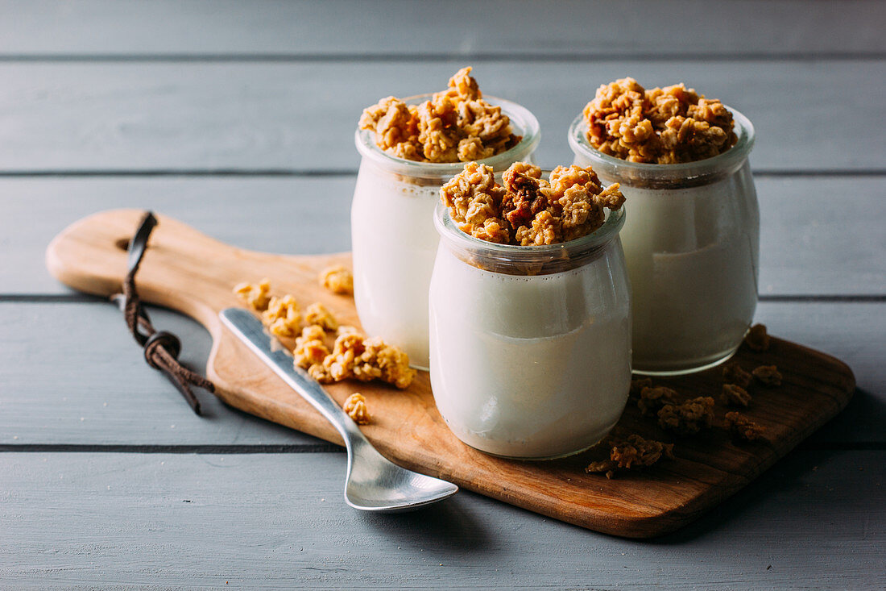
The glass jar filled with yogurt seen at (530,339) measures 7.0 cm across.
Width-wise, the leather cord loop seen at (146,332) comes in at 1.3 cm.
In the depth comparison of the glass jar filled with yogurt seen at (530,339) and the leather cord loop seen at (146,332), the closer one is the glass jar filled with yogurt.
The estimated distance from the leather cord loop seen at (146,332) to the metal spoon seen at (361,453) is 13.4 cm.
